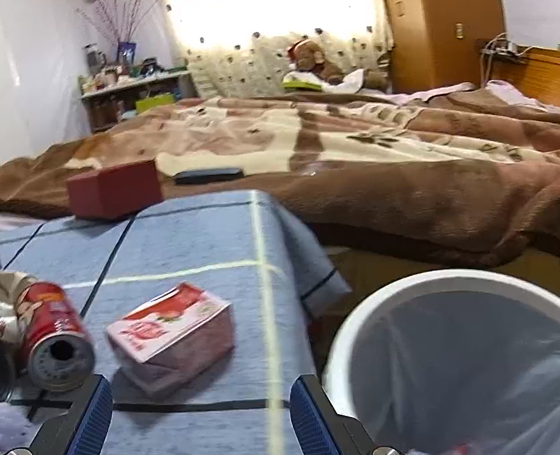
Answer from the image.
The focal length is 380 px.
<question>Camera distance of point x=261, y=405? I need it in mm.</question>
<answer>Depth: 199mm.</answer>
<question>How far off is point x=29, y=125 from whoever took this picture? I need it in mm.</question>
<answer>The depth is 1645mm.</answer>
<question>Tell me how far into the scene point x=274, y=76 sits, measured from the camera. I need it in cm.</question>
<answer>I'd estimate 257.3cm.</answer>
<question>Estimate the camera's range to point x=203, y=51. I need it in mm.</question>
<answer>Close to 2426mm.</answer>
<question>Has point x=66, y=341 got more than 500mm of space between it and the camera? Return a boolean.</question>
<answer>false</answer>
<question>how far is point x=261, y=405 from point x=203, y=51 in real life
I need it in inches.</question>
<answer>That's roughly 104.3in.</answer>
